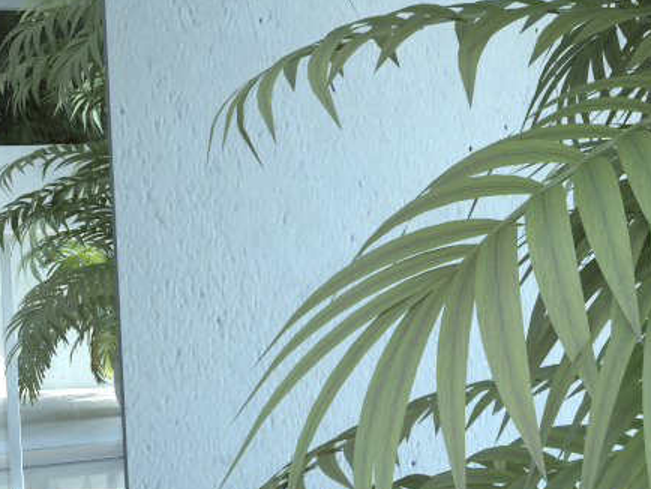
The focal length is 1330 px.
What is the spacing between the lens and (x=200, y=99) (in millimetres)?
1716

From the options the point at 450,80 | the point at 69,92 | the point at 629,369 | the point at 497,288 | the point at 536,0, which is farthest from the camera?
the point at 450,80

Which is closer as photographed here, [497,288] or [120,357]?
[497,288]

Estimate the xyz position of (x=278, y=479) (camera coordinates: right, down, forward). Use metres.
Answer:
(-0.03, 0.15, 0.86)

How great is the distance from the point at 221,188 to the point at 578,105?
44.8 inches

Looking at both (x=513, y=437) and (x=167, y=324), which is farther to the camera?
(x=513, y=437)

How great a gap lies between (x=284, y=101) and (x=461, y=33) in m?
0.93

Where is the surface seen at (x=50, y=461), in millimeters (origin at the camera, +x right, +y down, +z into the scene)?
(-338, 268, 1690)

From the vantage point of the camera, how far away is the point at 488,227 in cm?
55

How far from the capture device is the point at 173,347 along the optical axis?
5.62ft

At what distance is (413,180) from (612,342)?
1323mm

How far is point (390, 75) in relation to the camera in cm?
179

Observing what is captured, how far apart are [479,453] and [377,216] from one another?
1083 millimetres

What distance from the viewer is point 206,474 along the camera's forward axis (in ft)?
5.68

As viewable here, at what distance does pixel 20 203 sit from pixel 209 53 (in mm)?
299

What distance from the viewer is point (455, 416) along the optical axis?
47 centimetres

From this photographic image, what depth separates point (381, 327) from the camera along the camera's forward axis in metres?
0.52

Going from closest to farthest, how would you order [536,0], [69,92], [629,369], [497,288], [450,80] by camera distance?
[497,288] → [629,369] → [536,0] → [69,92] → [450,80]

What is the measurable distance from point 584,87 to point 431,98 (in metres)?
1.18

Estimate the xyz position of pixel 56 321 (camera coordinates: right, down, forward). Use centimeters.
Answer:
(-33, 10, 169)

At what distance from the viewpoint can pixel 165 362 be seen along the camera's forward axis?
1712 mm

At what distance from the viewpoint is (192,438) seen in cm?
173

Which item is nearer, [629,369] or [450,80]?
[629,369]
